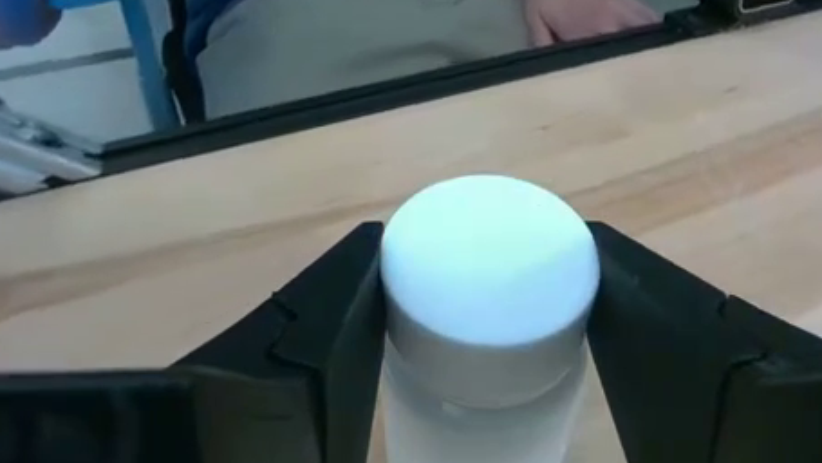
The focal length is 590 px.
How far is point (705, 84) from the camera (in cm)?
26.6
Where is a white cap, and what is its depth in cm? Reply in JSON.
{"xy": [488, 245], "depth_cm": 9.5}
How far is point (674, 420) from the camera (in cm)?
7.3
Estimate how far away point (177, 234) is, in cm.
18.9
